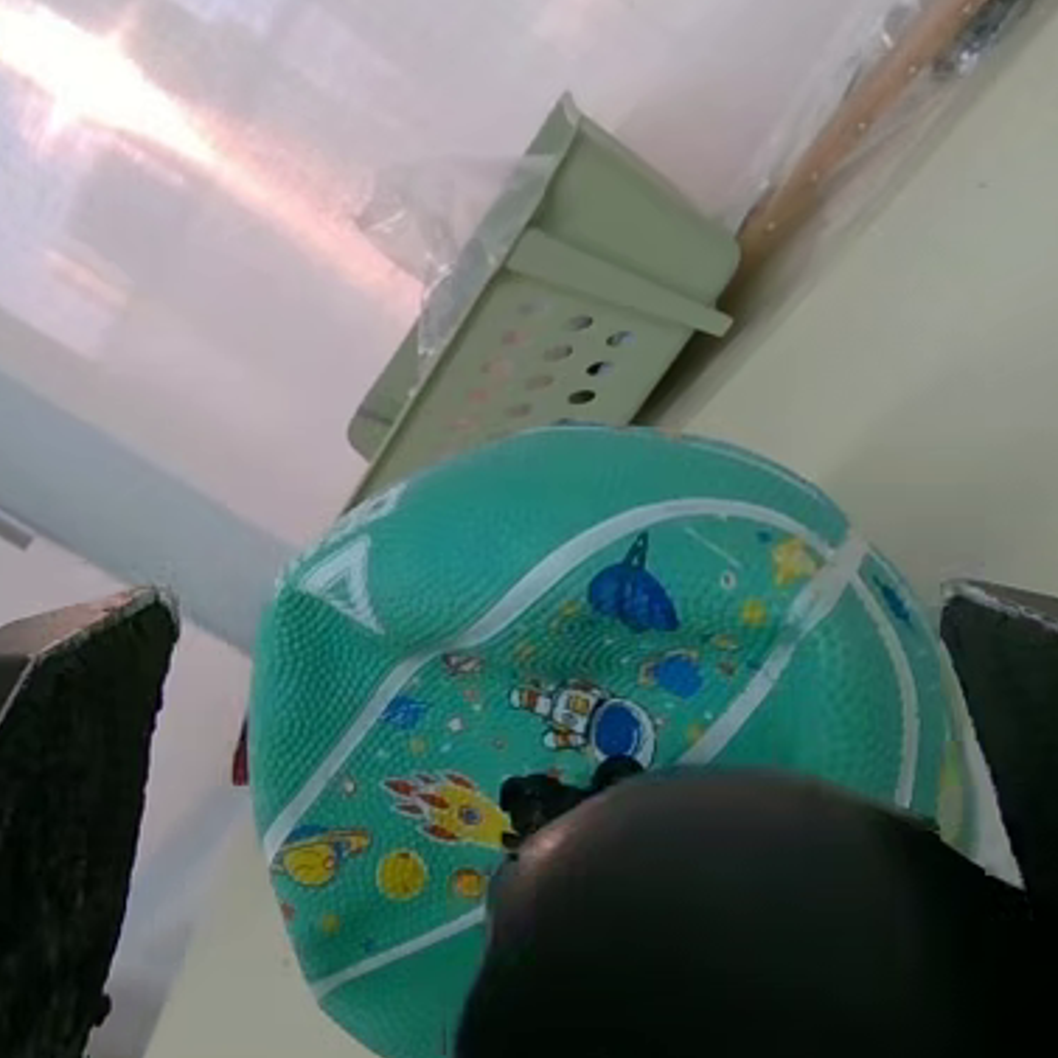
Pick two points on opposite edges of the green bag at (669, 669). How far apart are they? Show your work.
Real size ~ 16.7 cm
Opposite edges: (268, 853), (891, 569)
Size in pixels = sqrt((891 - 268)**2 + (853 - 569)**2) = 685 px
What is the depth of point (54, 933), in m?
0.073
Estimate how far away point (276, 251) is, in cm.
87.7
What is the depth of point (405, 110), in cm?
78.9
